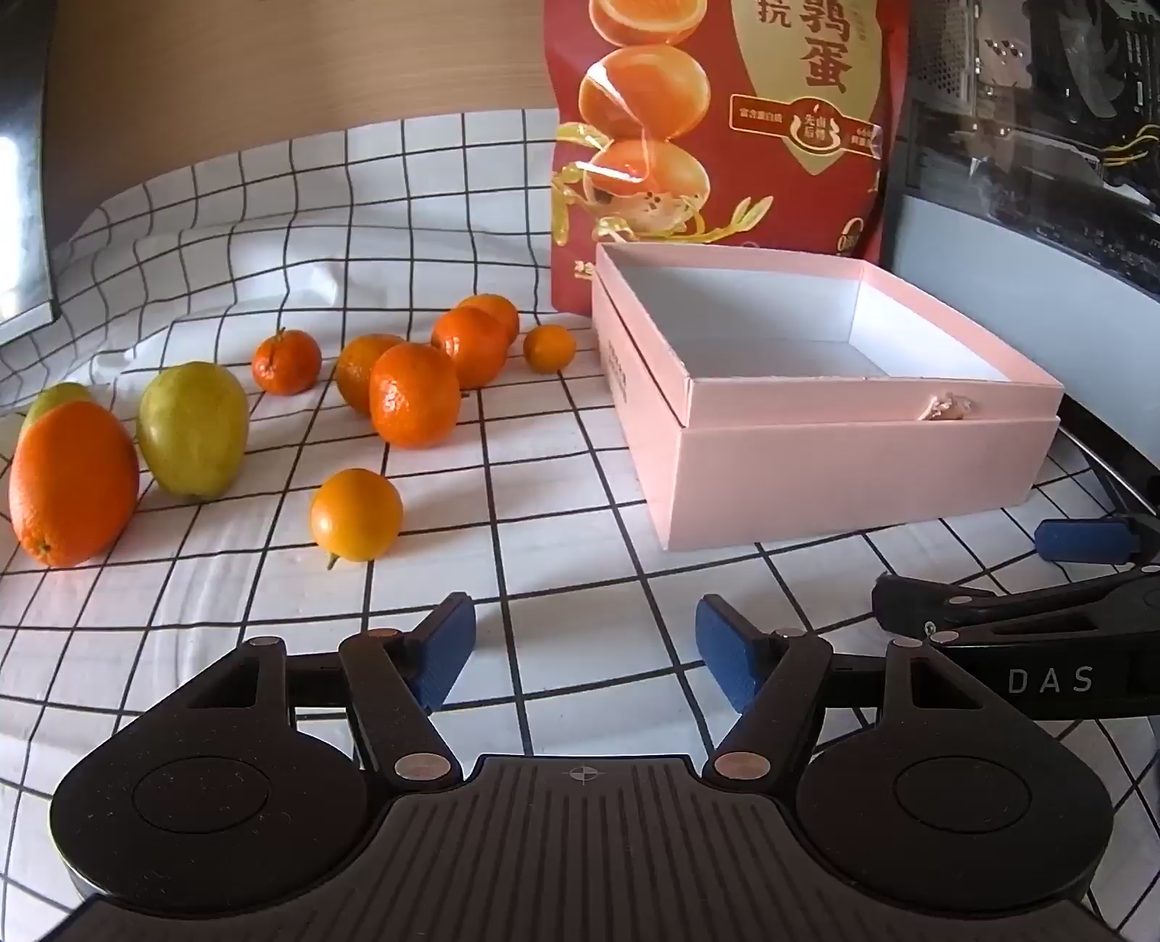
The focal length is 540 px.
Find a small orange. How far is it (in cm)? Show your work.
Position in the image: (417, 400)
Opposite edges: (415, 343), (415, 448)
Size in pixels = 448 - 343 = 105 px
Physical size ≈ 4.6 cm
Distance from the camera = focal length · physical size / size in pixels = 540 · 4.6 / 105 = 23.7 cm
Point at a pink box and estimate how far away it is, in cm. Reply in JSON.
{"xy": [775, 384], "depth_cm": 15.6}
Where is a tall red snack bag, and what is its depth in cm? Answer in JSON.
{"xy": [743, 122], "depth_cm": 28.1}
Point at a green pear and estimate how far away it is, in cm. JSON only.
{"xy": [195, 410], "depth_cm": 19.3}
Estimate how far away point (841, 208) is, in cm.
30.7
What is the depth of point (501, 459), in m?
0.241
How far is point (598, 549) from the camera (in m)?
0.194
